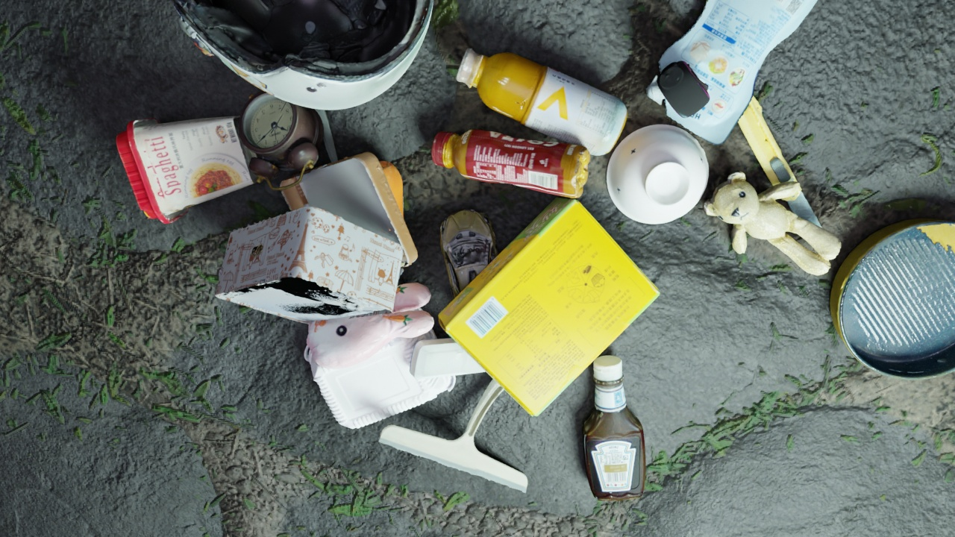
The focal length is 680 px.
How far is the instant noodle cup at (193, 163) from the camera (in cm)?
78.6
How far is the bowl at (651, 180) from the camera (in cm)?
77.8
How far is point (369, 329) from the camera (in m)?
0.803
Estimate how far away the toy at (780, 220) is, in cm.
78.6
